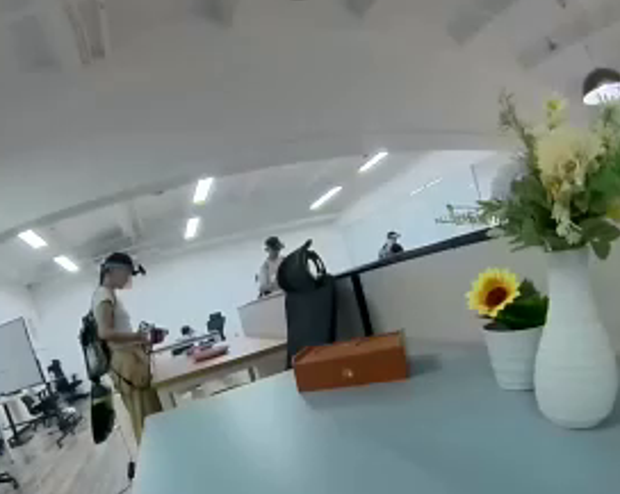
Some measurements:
[request] Please tell me the depth of the spot at [115, 394] as seen from the camera. I need it in feet.
[reply] By my estimate, the spot at [115, 394] is 5.6 feet from the camera.
[request] Range to the spot at [167, 294], in feet?
[reply] Looking through the camera, the spot at [167, 294] is about 15.6 feet away.
[request] For this image, determine the depth of the spot at [188, 253]. I need it in feet.
[reply] By my estimate, the spot at [188, 253] is 16.5 feet from the camera.
[request] Estimate the real-world distance between the spot at [167, 294] and the spot at [447, 190]. I need it in feet.
[reply] Going straight from the spot at [167, 294] to the spot at [447, 190] covers 14.6 feet.
